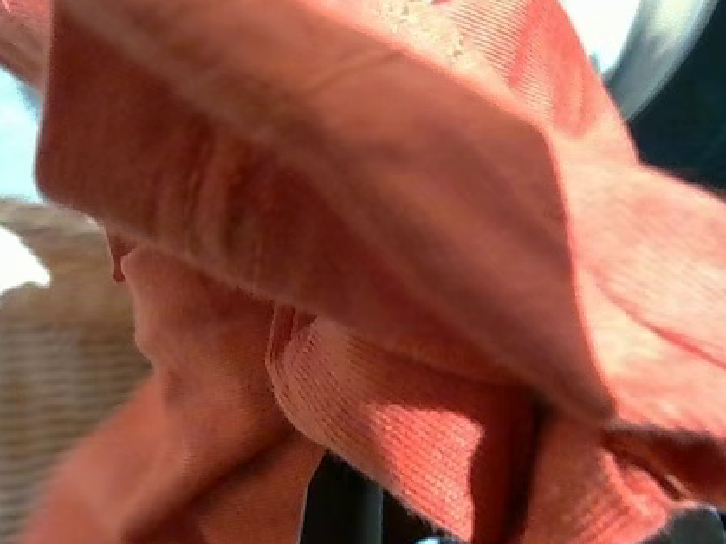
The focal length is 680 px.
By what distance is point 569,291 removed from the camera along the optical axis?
0.067 m

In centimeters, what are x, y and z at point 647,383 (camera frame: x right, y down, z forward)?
(2.8, 1.1, 6.5)

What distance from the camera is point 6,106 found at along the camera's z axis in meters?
0.521

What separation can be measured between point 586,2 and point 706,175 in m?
0.082

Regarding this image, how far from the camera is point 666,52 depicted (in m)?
0.226

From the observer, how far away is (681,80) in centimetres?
23.0

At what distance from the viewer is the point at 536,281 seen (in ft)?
0.221

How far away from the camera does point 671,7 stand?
215 mm

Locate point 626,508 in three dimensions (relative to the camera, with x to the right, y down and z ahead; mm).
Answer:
(26, 23, 66)

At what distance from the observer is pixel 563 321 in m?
0.067

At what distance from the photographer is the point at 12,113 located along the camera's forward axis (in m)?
0.521

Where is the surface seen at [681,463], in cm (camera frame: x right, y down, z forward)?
(3.2, 2.0, 6.7)

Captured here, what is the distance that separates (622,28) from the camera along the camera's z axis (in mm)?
225
